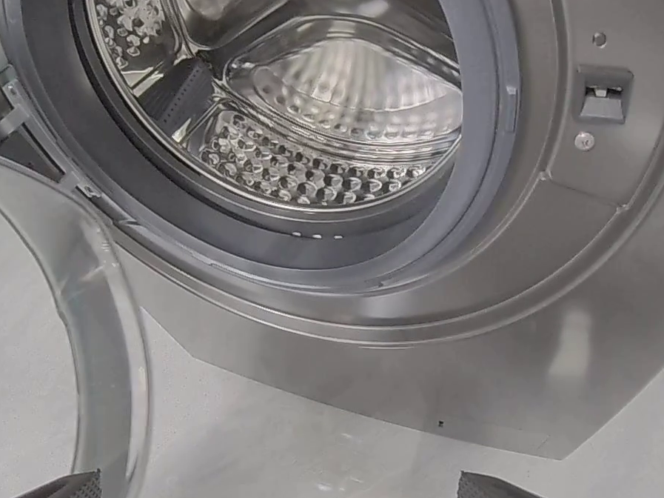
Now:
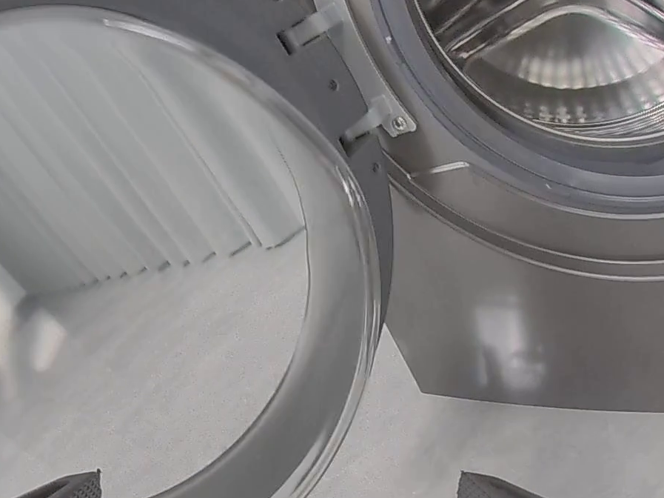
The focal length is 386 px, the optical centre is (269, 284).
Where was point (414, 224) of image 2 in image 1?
[127, 255]
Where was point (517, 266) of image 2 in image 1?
[202, 298]
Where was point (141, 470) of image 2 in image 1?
out of view
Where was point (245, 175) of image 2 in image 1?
hidden
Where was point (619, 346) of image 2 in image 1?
[304, 366]
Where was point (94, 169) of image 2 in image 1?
out of view
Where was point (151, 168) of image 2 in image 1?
hidden
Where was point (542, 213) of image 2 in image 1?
[204, 271]
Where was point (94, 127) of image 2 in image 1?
out of view
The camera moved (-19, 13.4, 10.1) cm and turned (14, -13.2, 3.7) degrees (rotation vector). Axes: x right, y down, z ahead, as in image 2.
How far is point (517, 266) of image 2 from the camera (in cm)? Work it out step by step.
Match in image 1: (202, 298)
Lens distortion: too large to triangulate
Depth by eye ~ 30.4 cm
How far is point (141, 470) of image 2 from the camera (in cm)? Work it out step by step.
Match in image 1: out of view, so can't triangulate
Depth by eye ~ 78.7 cm
